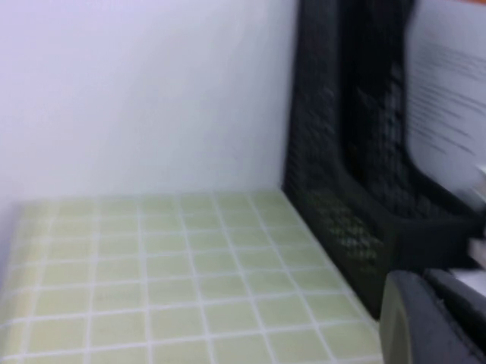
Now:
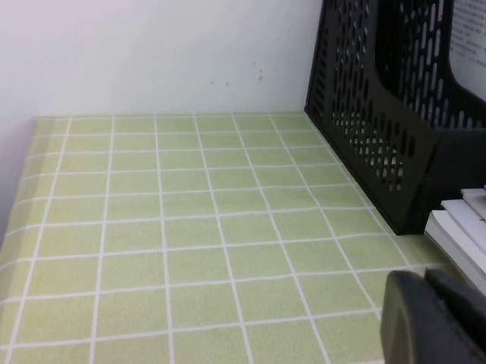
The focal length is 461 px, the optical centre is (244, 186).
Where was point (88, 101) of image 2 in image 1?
[73, 185]
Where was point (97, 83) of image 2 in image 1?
[83, 168]
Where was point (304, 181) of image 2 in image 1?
[283, 263]
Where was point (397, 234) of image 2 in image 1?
[374, 321]
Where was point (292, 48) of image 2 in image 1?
[268, 133]
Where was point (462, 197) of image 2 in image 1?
hidden
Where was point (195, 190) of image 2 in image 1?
[178, 276]
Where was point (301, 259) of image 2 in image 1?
[282, 348]
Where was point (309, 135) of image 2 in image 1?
[286, 214]
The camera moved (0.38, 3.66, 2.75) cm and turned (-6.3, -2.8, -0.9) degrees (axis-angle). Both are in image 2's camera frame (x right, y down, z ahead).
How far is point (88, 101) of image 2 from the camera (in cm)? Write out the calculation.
In image 1: (73, 185)
Lens distortion: small
Corrected for the turn = (73, 185) rotated by (6.3, 2.8, 0.9) degrees = (98, 132)
Disparity in y = 132 - 101 = 31 px
Pixels from centre = 132 - 186 = -54 px
Depth = (focal length * move down - pixels from centre * move ahead) / disparity = (461 * 3.66 - (-54) * 2.75) / 31 = (1687.26 - (-148.5)) / 31 = 1835.76 / 31 = 59.2 cm
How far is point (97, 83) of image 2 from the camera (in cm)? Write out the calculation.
In image 1: (83, 168)
Lens distortion: small
Corrected for the turn = (83, 168) rotated by (6.3, 2.8, 0.9) degrees = (107, 115)
Disparity in y = 115 - 83 = 32 px
Pixels from centre = 115 - 186 = -71 px
Depth = (focal length * move down - pixels from centre * move ahead) / disparity = (461 * 3.66 - (-71) * 2.75) / 32 = (1687.26 - (-195.25)) / 32 = 1882.51 / 32 = 58.8 cm
